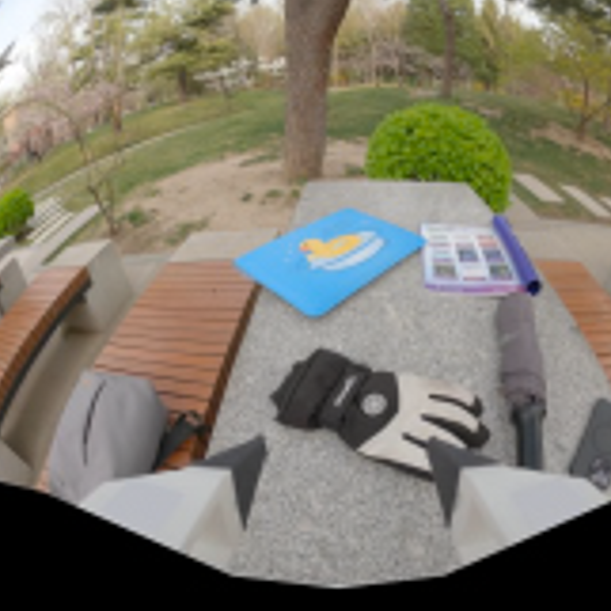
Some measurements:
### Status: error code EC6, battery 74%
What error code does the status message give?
The error code is EC6.

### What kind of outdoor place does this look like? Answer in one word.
Park

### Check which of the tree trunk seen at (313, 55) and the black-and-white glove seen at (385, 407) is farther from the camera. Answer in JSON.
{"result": "tree trunk"}

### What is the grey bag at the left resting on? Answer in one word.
Bench

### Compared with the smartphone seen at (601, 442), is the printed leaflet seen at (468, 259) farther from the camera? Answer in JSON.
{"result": true}

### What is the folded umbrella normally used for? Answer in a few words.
Keeping off the rain

